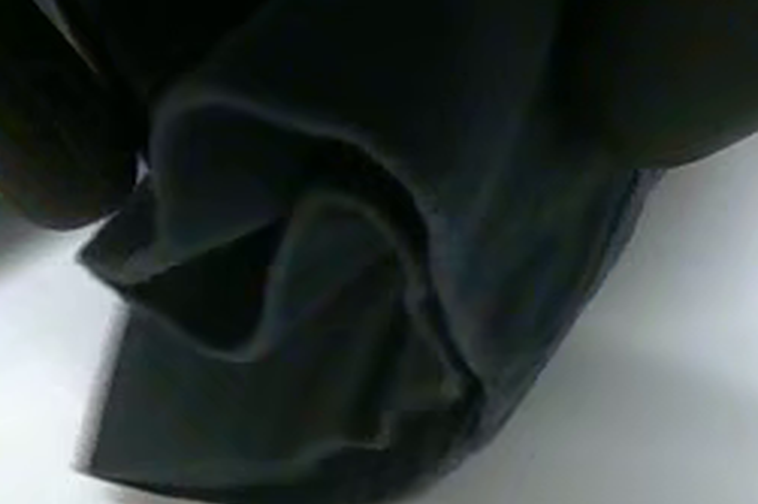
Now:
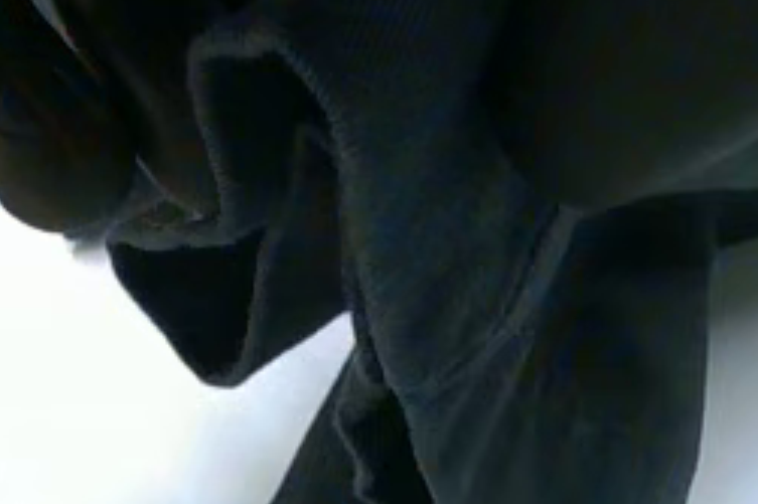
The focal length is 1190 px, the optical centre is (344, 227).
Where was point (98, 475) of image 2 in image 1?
out of view
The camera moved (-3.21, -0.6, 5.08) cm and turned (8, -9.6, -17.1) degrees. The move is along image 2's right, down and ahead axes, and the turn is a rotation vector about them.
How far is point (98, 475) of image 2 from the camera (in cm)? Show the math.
In image 1: out of view, so can't triangulate
Depth ≈ 31.3 cm
